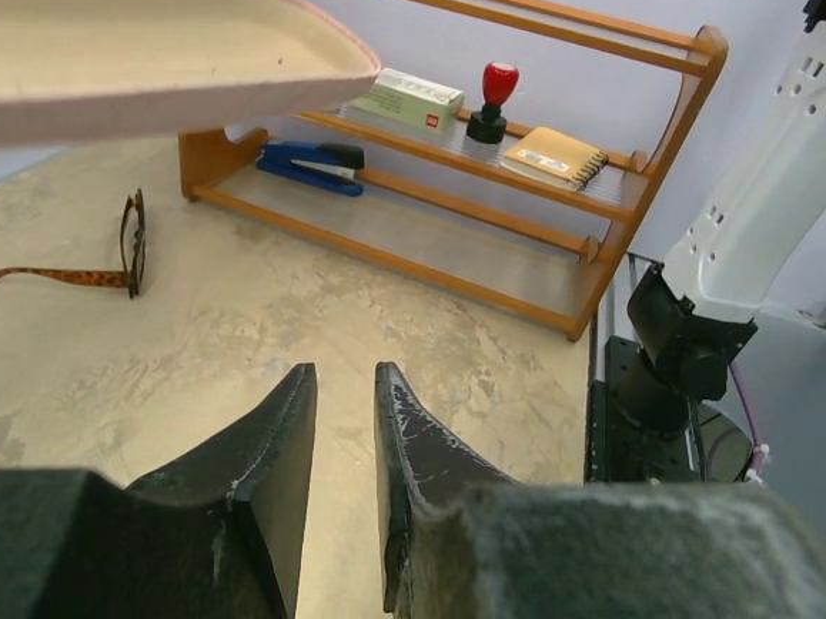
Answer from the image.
[INFO] jaw tip to the case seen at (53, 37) distance: 4.2 inches.
